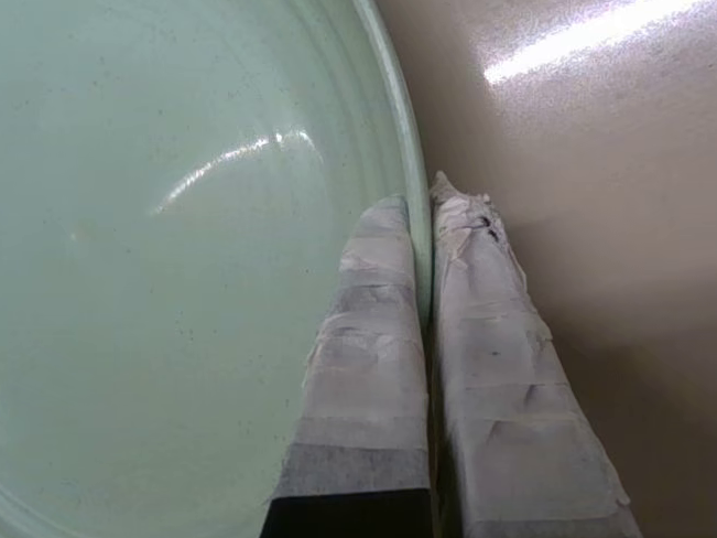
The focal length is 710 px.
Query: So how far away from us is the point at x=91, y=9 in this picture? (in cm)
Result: It's about 17.5 cm away.
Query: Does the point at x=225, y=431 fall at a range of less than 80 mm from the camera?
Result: no
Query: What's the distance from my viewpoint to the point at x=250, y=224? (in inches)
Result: Its depth is about 6.5 in.
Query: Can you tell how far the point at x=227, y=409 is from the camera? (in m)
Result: 0.172 m or so.
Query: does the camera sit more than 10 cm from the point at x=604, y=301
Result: yes
